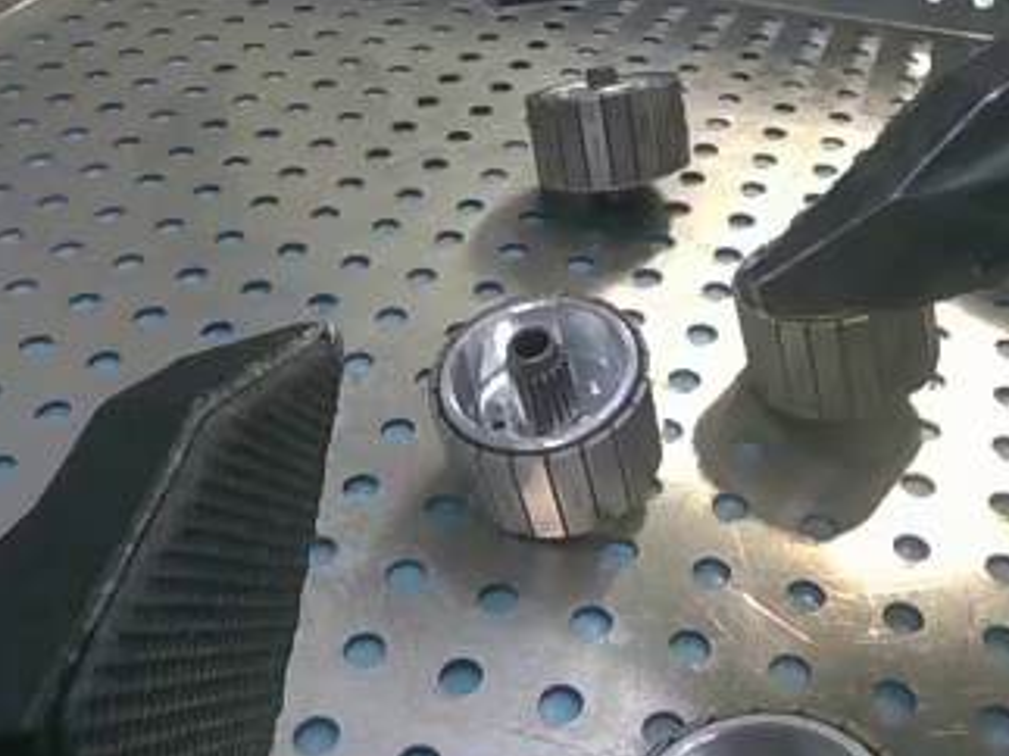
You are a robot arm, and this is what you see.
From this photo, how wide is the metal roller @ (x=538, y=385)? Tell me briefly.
Something like 3.1 centimeters.
